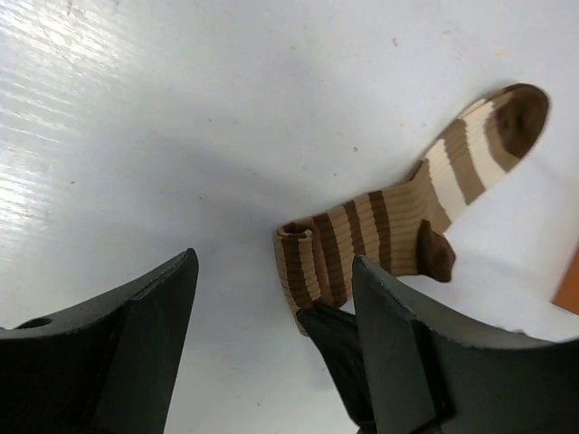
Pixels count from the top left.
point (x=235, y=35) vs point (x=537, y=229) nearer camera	point (x=235, y=35)
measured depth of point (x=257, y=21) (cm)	19.3
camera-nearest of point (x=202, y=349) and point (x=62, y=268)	point (x=62, y=268)
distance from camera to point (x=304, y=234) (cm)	22.4
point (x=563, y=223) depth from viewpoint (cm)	38.2
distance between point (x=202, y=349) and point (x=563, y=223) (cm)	39.5
